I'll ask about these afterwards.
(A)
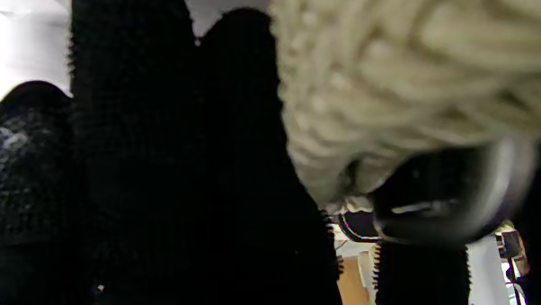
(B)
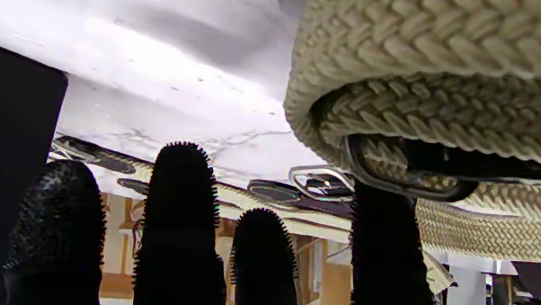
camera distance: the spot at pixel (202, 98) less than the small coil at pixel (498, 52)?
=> No.
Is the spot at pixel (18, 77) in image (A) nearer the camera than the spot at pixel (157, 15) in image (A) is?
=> No.
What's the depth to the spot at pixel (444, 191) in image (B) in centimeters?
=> 12.4 cm.
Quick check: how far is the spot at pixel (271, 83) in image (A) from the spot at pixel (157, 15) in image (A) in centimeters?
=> 1.8 cm.
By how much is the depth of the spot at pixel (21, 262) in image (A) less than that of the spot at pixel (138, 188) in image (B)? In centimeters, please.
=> 38.0 cm.
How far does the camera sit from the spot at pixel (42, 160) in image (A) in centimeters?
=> 8.0 cm.
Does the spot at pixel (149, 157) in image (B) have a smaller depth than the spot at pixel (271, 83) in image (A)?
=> No.
